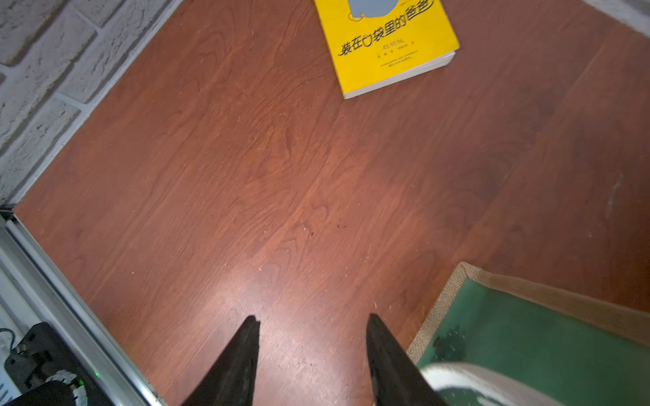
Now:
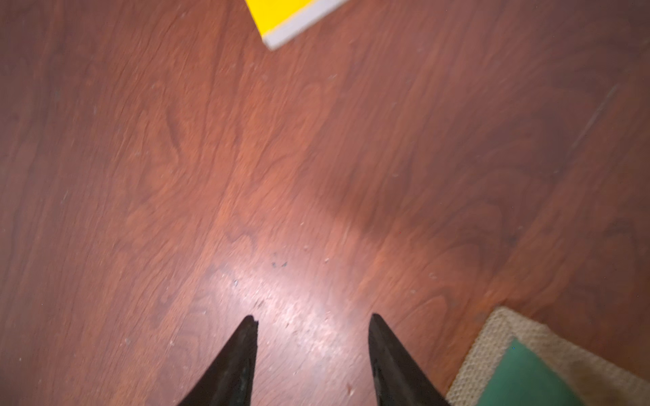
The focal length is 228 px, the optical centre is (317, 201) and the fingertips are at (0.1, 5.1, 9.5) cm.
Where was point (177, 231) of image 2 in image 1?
[279, 198]
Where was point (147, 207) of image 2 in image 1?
[261, 181]
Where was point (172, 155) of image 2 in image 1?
[285, 153]
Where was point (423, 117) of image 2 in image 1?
[430, 159]
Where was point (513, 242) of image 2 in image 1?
[469, 229]
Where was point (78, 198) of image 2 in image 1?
[213, 168]
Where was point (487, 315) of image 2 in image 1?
[454, 266]
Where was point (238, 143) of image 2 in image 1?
[327, 154]
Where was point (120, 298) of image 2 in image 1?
[228, 236]
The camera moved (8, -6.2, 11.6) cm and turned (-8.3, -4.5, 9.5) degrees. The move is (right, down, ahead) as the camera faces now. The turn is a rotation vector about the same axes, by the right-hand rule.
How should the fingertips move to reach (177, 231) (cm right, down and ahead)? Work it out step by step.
Match in image 1: (279, 198)
Lens distortion: small
With the camera's turn undone = (279, 198) rotated by (8.3, 4.5, -9.5) degrees = (294, 170)
Parallax in x = 294 - 177 = 117 px
Pixels from centre = 294 - 317 = -23 px
Depth = (focal length × move right - pixels from centre × move ahead) / parallax = (228 × 8 - (-23) × 11.6) / 117 = (1824 - (-266.8)) / 117 = 2090.8 / 117 = 17.9 cm
Right of the camera ≈ -11.0 cm
Down from the camera ≈ 2.2 cm
From the fingertips = (right, down, depth) - fingertips = (-11.0, 2.2, 17.9) - (0.1, 5.1, 9.5) = (-11.1, -2.9, 8.4) cm
Would the fingertips close on that exact spot? no
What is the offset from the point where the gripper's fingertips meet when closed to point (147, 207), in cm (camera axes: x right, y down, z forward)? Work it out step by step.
Match in image 1: (261, 181)
Lens distortion: small
With the camera's turn undone = (261, 181) rotated by (8.3, 4.5, -9.5) degrees = (273, 156)
Parallax in x = 273 - 147 = 126 px
Pixels from centre = 273 - 317 = -44 px
Depth = (focal length × move right - pixels from centre × move ahead) / parallax = (228 × 8 - (-44) × 11.6) / 126 = (1824 - (-510.4)) / 126 = 2334.4 / 126 = 18.5 cm
Right of the camera = (x - centre x) × depth / focal length = (147 - 317) × 18.5 / 228 = -13.8 cm
Down from the camera = (y - centre y) × depth / focal length = (207 - 201) × 18.5 / 228 = 0.5 cm
From the fingertips = (right, down, depth) - fingertips = (-13.8, 0.5, 18.5) - (0.1, 5.1, 9.5) = (-13.9, -4.6, 9.0) cm
Would the fingertips close on that exact spot? no
